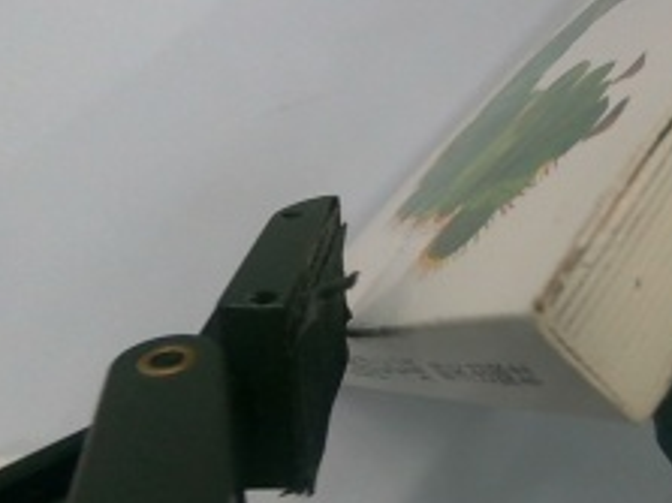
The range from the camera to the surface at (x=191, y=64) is 0.24 m.
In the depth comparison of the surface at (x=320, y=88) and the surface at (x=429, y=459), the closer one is the surface at (x=429, y=459).
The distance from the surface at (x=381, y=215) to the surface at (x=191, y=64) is 0.09 m.
